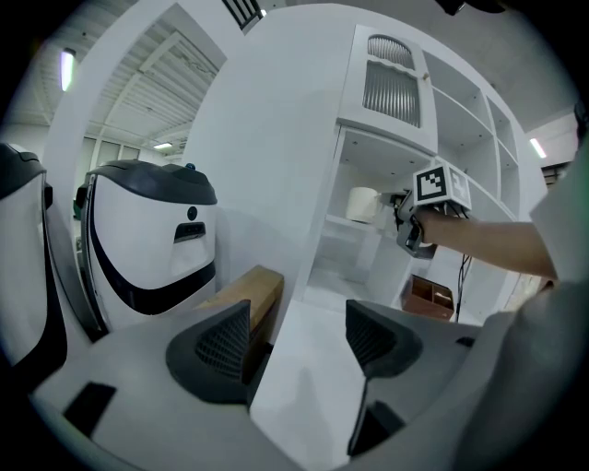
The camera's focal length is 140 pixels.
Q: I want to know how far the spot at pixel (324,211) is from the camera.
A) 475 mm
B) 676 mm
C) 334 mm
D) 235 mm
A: C) 334 mm
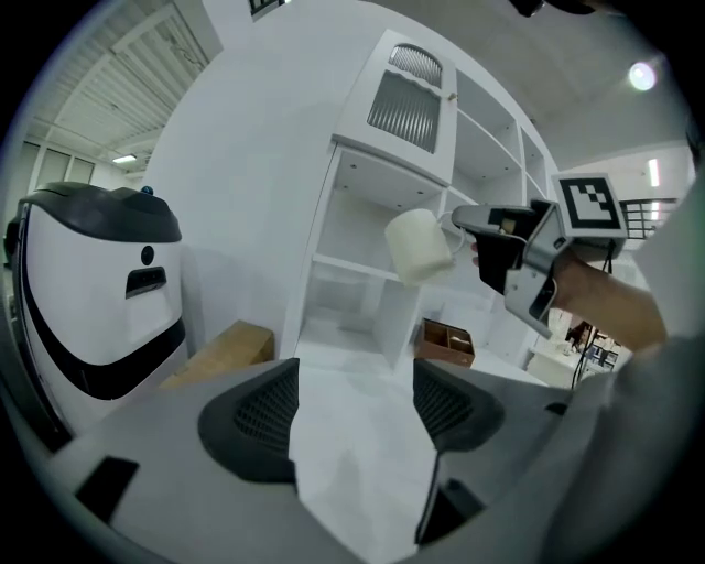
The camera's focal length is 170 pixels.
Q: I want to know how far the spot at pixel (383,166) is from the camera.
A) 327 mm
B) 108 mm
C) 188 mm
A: A) 327 mm
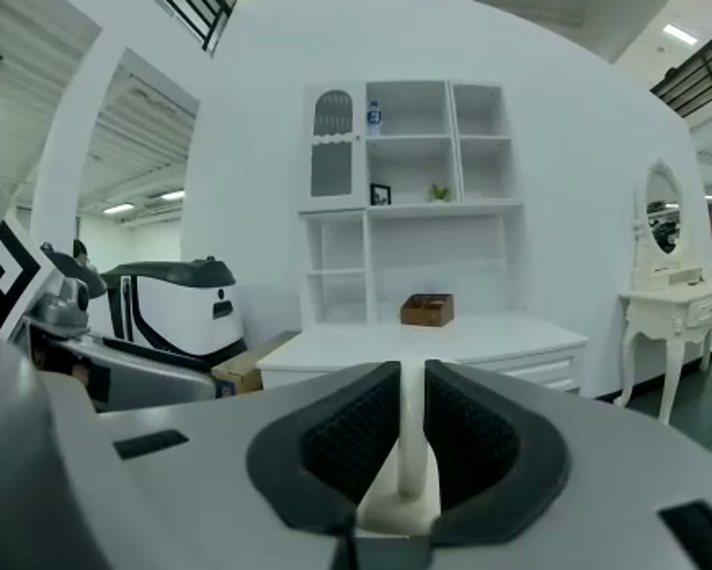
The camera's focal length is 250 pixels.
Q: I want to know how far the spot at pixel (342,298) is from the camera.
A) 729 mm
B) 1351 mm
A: B) 1351 mm
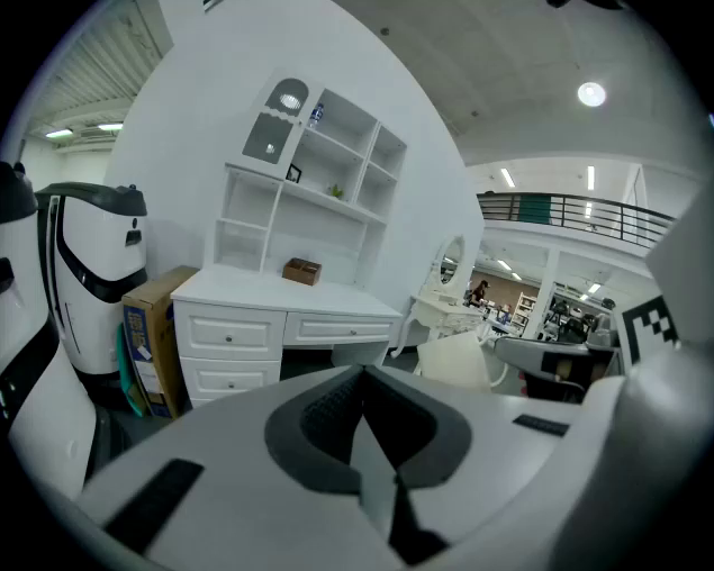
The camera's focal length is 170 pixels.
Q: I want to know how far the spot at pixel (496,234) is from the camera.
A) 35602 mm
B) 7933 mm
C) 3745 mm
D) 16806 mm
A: C) 3745 mm
